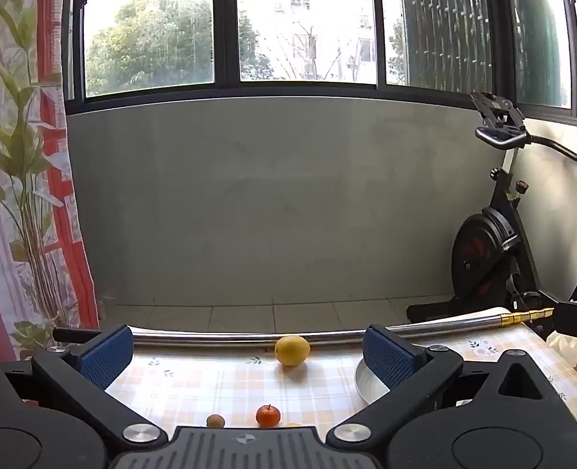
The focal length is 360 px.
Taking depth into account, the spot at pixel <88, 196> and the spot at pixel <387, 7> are 1.74 m apart.
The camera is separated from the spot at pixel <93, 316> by 1.02 m.
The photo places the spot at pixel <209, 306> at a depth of 1.70 m.
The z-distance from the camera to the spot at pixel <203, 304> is 1.71 m.
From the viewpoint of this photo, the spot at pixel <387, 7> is 1.50 m away.
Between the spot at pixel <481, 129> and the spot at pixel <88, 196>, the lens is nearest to the spot at pixel <481, 129>.
